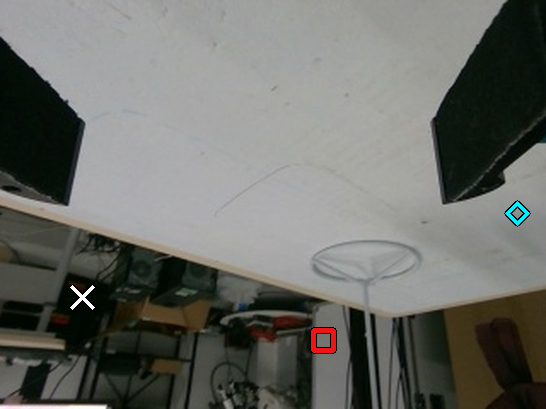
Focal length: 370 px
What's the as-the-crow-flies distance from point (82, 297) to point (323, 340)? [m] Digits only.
1.65
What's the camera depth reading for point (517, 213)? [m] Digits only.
0.34
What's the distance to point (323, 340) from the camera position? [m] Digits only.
2.45
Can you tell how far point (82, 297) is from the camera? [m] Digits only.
2.59
